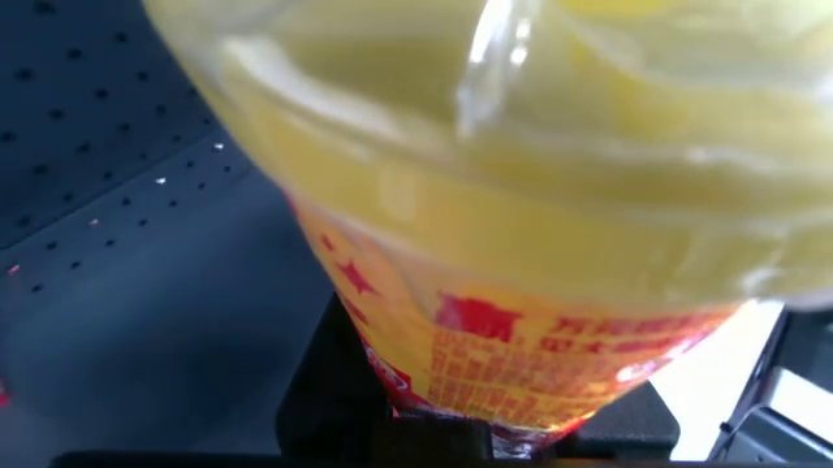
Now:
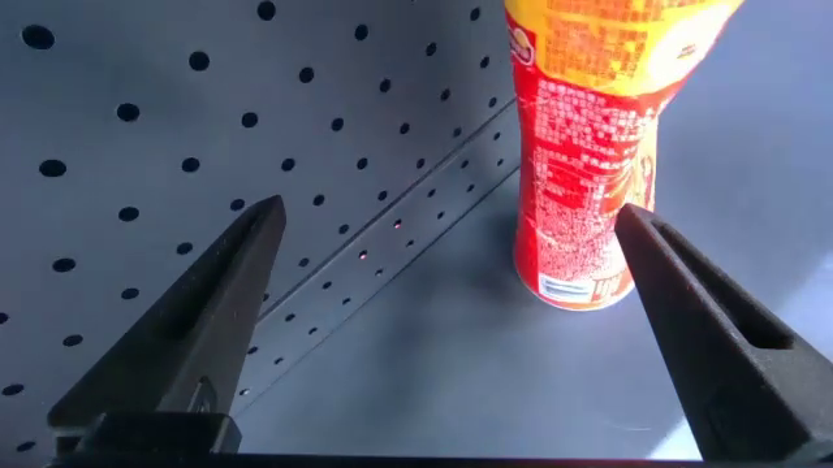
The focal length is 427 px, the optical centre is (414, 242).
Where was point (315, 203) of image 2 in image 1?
[158, 111]
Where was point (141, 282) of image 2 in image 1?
[16, 131]
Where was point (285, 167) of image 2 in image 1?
[140, 77]
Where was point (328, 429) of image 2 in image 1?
[153, 286]
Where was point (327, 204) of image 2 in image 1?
[167, 114]
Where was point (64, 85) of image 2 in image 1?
out of view
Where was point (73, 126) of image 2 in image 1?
out of view
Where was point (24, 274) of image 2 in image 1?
out of view
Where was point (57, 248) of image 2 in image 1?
out of view
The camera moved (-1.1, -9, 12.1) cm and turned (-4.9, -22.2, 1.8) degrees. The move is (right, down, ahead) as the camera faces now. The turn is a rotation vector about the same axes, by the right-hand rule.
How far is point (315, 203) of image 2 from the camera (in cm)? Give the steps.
Match in image 1: (158, 111)
Lens distortion: small
Corrected for the turn = (158, 111) rotated by (4.9, 22.2, -1.8) degrees = (341, 95)
Parallax in y = 95 - 203 = -108 px
Pixels from centre = 95 - 242 = -147 px
Depth = (focal length * move down - pixels from centre * move ahead) / parallax = (427 * (-9) - (-147) * 12.1) / (-108) = (-3843 - (-1778.7)) / (-108) = -2064.3 / (-108) = 19.1 cm
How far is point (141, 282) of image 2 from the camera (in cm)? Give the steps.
Match in image 1: (16, 131)
Lens distortion: small
Corrected for the turn = (16, 131) rotated by (4.9, 22.2, -1.8) degrees = (244, 128)
Parallax in y = 128 - 282 = -154 px
Pixels from centre = 128 - 242 = -114 px
Depth = (focal length * move down - pixels from centre * move ahead) / parallax = (427 * (-9) - (-114) * 12.1) / (-154) = (-3843 - (-1379.4)) / (-154) = -2463.6 / (-154) = 16.0 cm
